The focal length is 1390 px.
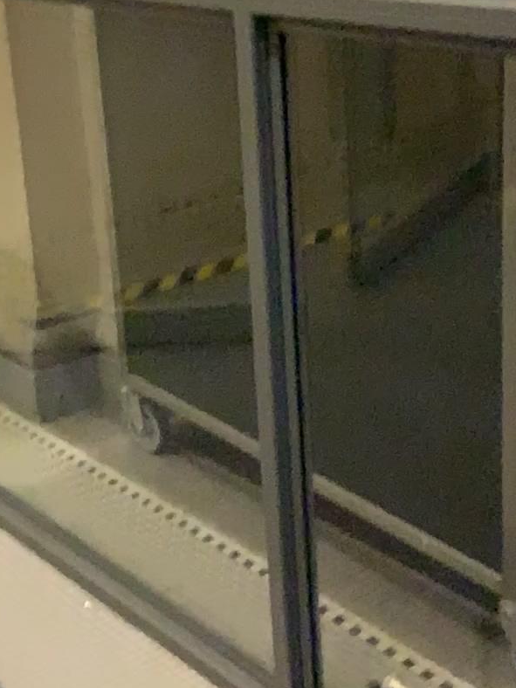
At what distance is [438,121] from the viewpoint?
6.95 feet

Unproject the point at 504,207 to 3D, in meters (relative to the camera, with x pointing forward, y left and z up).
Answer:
(2.00, -0.35, 0.20)

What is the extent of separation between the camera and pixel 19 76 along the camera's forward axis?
3.32m

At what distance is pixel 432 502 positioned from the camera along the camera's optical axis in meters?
2.37

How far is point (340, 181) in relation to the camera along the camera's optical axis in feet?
7.68

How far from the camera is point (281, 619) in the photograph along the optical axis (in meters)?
2.26

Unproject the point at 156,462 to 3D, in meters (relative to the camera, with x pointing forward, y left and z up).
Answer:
(3.06, 0.22, -0.26)

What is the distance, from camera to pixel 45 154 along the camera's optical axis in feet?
10.9

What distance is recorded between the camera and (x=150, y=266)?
2.91 meters

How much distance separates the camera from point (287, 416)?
2180 mm

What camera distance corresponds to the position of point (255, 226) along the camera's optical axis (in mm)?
2024
